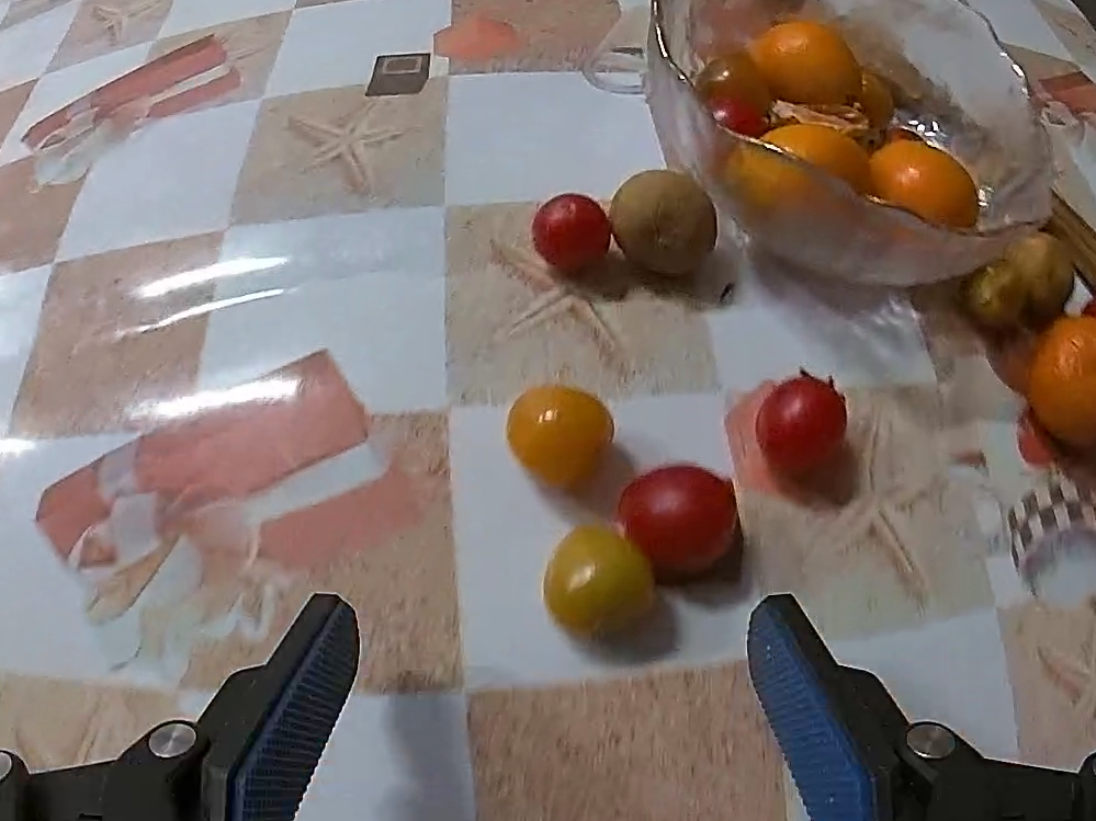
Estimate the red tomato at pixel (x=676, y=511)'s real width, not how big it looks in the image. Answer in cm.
2.4 cm
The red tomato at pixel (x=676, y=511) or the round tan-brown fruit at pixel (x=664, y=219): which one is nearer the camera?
the red tomato
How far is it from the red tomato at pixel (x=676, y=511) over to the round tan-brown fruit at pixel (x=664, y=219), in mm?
72 mm
